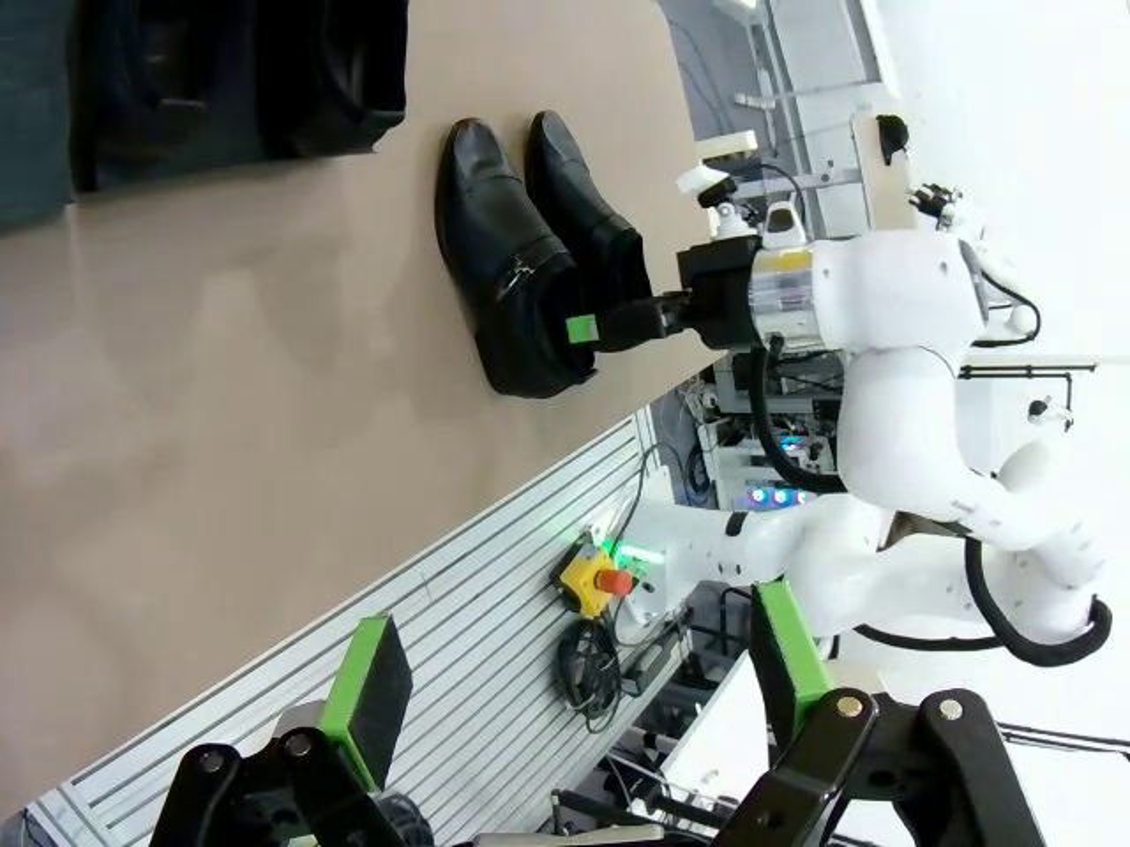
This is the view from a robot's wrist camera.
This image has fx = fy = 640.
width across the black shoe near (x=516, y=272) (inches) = 4.0
